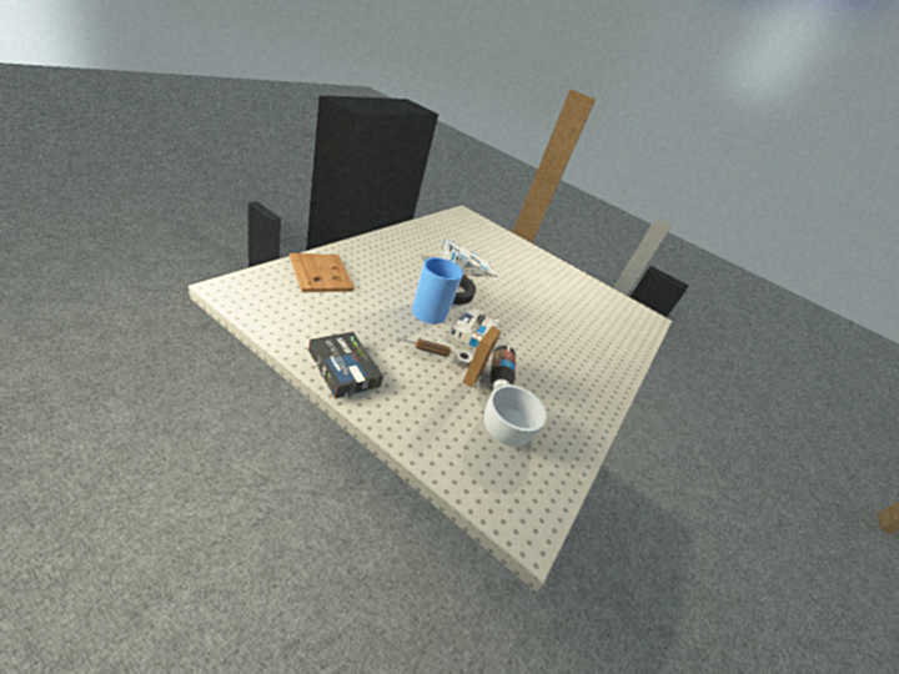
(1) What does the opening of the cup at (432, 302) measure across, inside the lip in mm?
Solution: About 76 mm.
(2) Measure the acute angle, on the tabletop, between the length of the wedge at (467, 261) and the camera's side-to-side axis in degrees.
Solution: About 21°.
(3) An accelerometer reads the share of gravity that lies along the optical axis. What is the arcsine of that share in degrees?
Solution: About 37°.
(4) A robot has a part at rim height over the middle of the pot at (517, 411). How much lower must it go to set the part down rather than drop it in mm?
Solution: About 47 mm.
